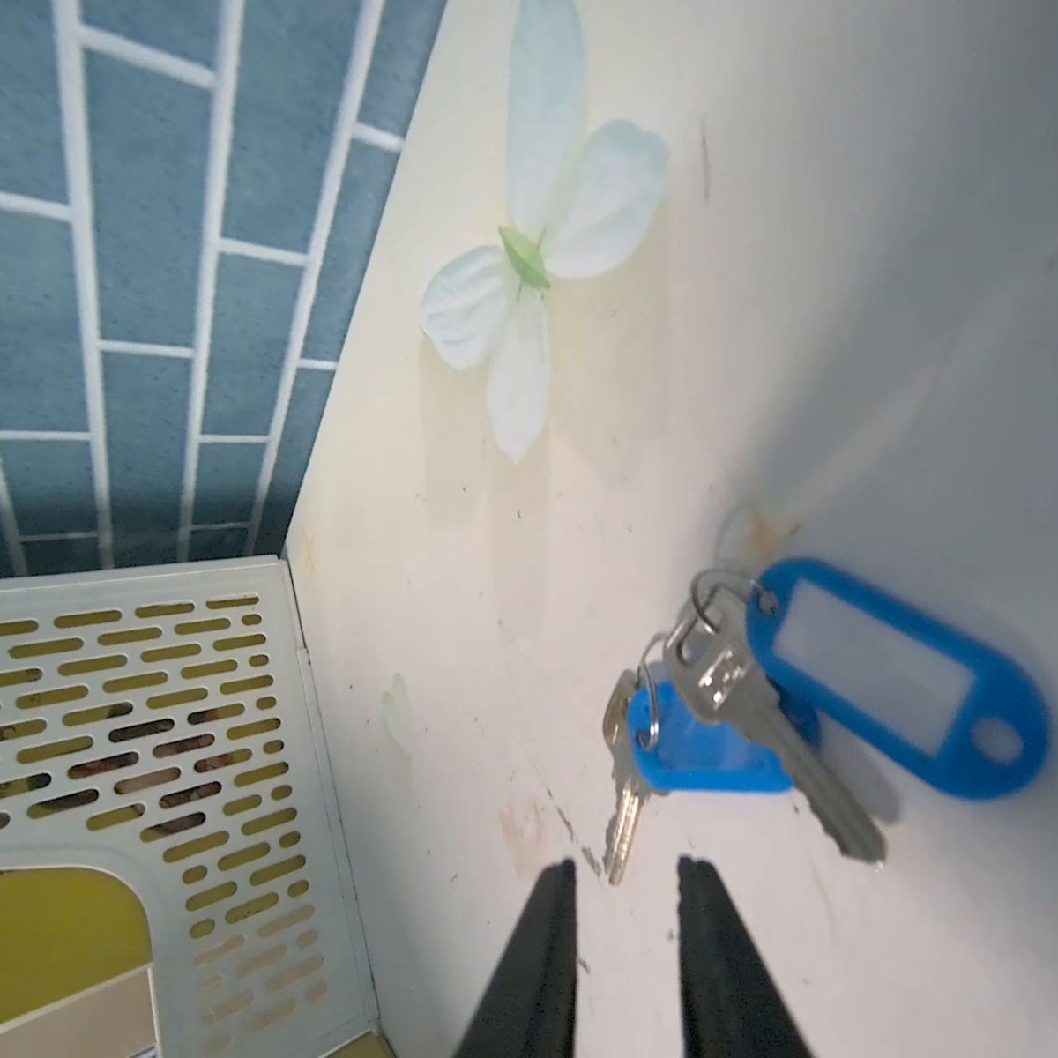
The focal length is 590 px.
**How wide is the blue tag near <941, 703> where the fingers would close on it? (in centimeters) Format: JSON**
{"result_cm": 2.2}

